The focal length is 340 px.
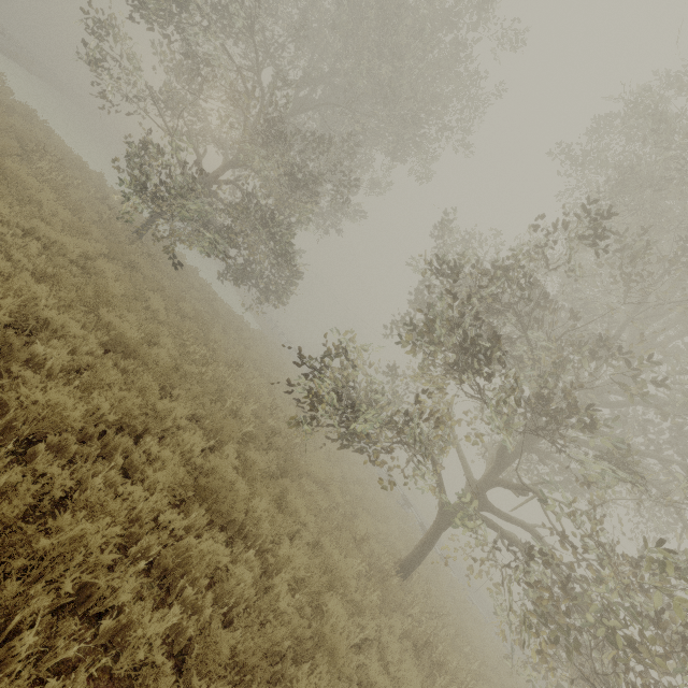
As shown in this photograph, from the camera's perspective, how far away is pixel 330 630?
5.25 meters

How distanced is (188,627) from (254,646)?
78cm

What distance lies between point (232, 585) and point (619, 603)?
26.0 feet

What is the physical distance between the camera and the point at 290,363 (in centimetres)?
2827

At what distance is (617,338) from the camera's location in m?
9.25

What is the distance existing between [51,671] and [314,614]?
3816mm

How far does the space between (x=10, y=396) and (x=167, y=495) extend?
216cm

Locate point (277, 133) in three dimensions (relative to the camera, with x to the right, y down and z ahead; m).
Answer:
(-2.03, -6.47, 10.59)

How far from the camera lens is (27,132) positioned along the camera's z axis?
11500 millimetres

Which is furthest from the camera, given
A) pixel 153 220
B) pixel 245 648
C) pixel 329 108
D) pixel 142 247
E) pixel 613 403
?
pixel 329 108

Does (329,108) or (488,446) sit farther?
(329,108)

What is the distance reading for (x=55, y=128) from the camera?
23484 millimetres

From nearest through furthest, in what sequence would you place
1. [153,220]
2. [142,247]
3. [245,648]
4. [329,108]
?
[245,648] < [142,247] < [153,220] < [329,108]

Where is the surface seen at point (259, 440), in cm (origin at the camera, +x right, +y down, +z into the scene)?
(-217, 248, 886)

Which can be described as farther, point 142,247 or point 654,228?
point 142,247

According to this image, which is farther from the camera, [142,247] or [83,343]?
[142,247]

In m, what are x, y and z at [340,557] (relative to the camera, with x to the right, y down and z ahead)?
(-0.08, 4.51, 7.28)

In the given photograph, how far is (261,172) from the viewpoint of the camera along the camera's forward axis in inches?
472

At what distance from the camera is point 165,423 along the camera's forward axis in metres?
5.88

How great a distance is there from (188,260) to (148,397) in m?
26.9
